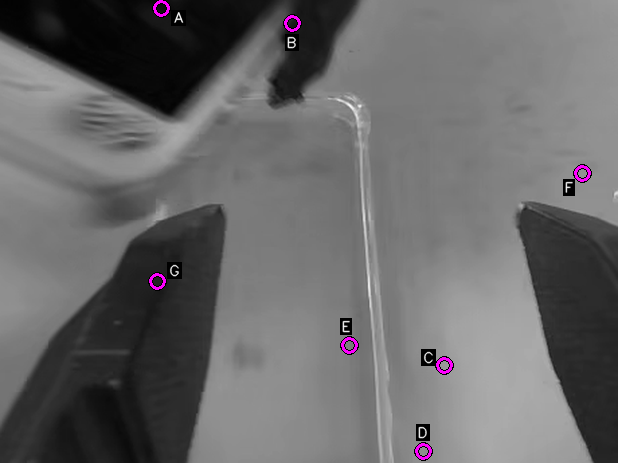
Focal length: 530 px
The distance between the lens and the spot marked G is 0.070 m.
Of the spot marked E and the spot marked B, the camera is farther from the spot marked E.
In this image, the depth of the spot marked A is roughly 0.113 m.
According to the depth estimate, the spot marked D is 0.116 m from the camera.
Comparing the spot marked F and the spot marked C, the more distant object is the spot marked F.
